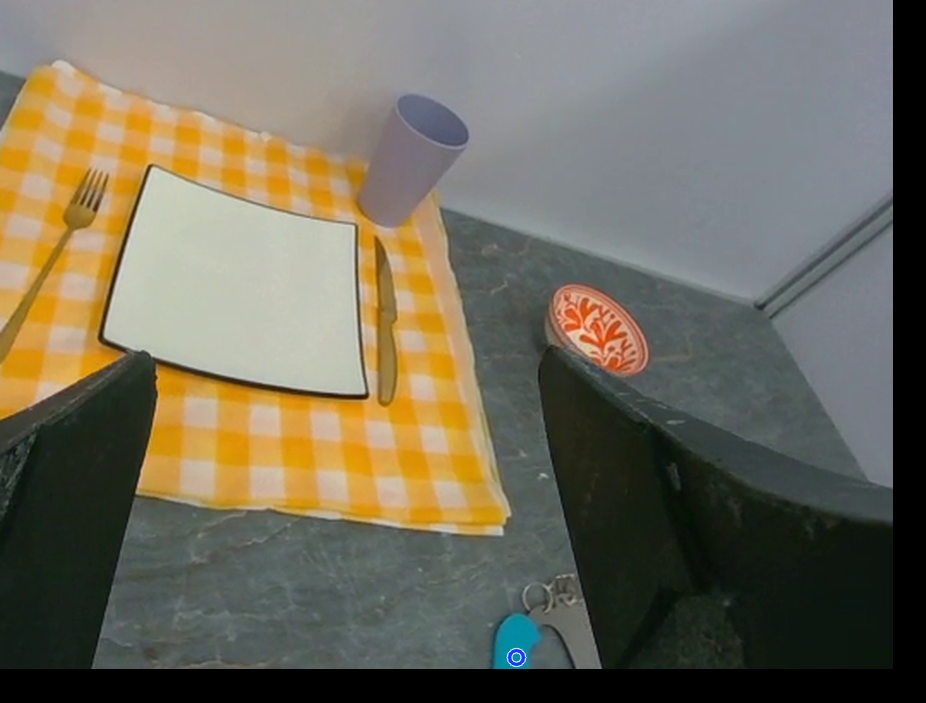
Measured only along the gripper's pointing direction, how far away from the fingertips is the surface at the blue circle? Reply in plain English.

1.6 cm along the approach axis.

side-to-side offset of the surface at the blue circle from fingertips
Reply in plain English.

11.7 cm right, roughly.

